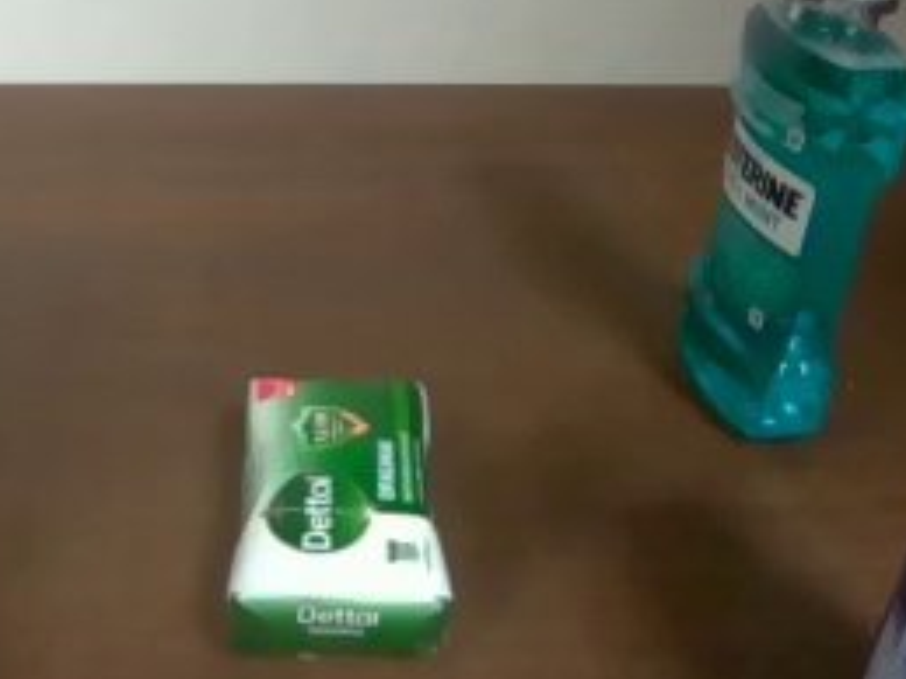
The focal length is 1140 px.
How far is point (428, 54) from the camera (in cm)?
63.1
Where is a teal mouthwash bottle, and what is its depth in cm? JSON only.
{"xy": [820, 89], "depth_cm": 33.0}
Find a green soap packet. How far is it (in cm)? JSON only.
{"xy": [337, 593], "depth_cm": 28.4}
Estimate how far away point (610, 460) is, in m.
0.370
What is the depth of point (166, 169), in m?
0.536
